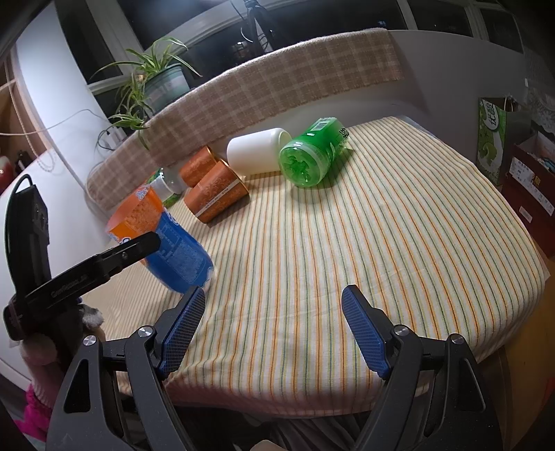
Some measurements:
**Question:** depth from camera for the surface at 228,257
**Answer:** Depth: 252 mm.

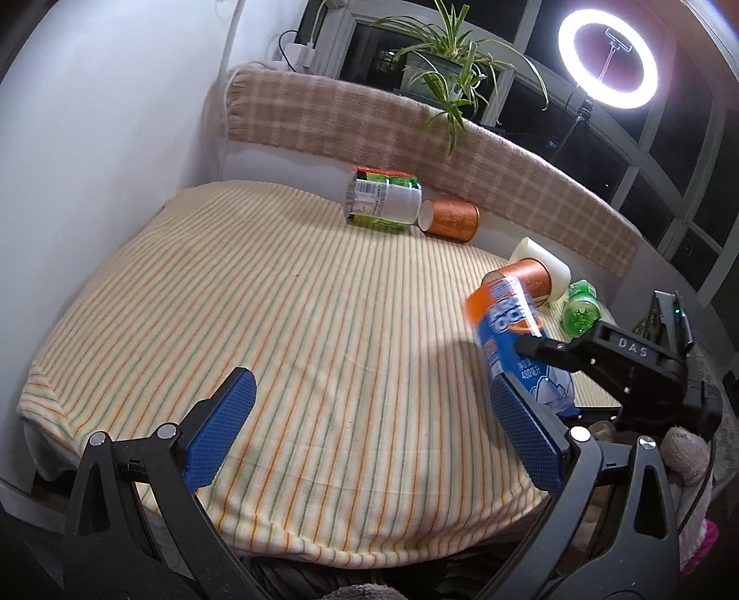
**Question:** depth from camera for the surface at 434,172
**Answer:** Depth: 433 mm.

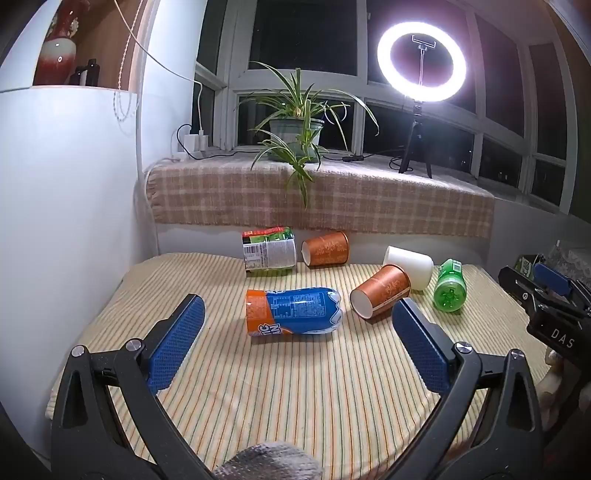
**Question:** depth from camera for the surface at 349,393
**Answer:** Depth: 208 mm.

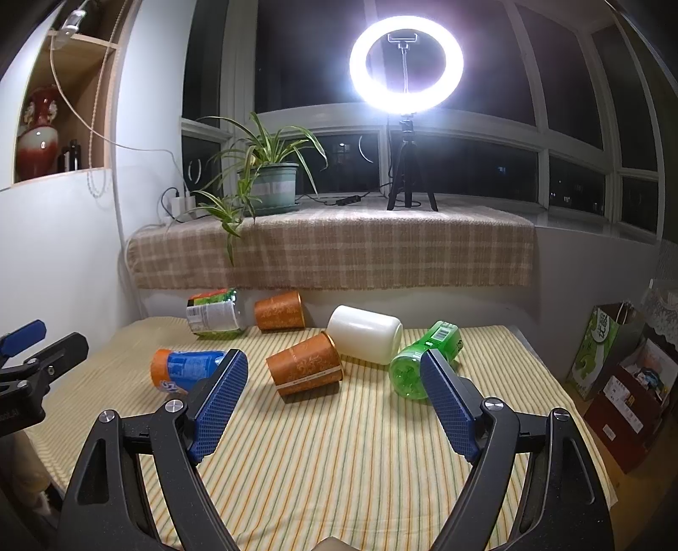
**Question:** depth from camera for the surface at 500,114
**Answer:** Depth: 917 mm.

